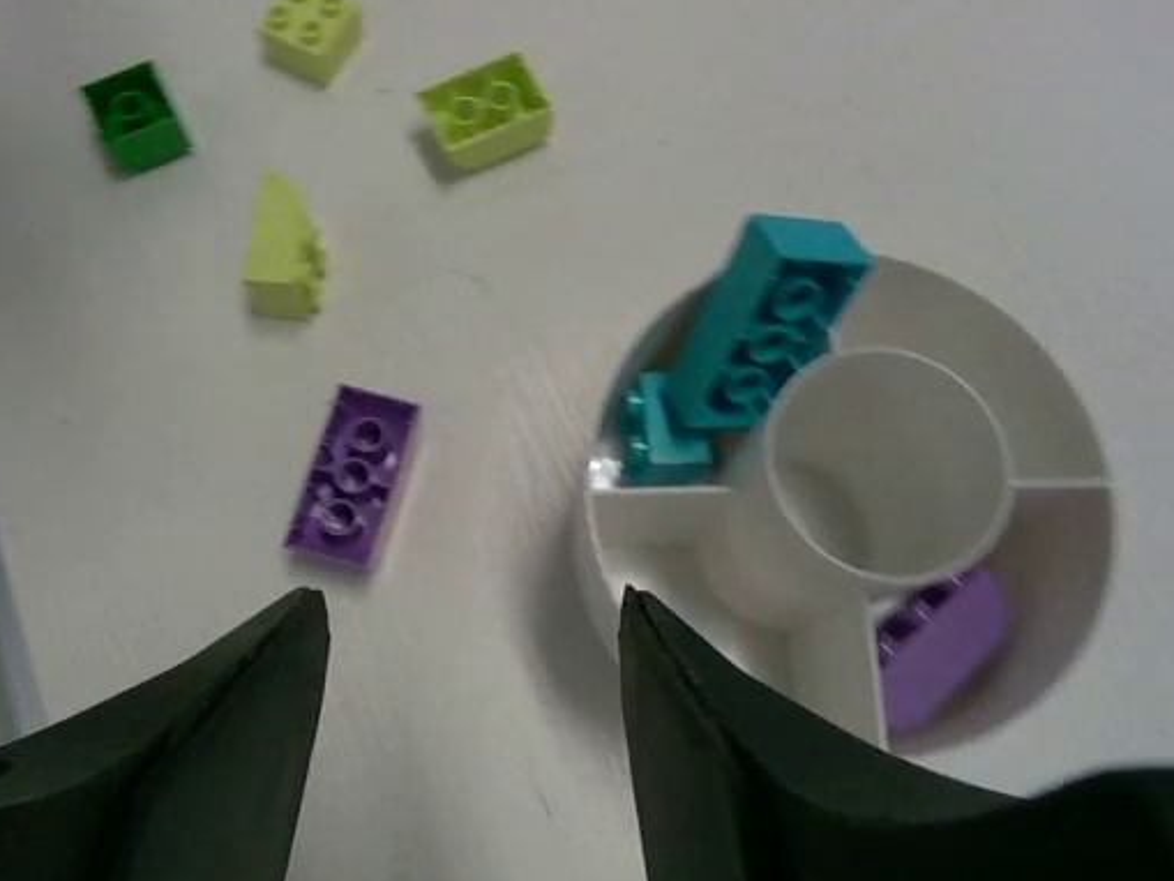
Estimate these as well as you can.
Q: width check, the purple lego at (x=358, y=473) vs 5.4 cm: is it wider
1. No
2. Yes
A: 1
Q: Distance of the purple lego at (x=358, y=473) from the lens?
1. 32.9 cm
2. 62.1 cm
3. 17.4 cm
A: 1
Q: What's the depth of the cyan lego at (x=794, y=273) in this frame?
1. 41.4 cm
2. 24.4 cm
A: 2
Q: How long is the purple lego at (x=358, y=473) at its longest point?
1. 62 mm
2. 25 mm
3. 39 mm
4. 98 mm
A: 1
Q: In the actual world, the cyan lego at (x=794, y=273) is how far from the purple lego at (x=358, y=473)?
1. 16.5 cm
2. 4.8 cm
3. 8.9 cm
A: 1
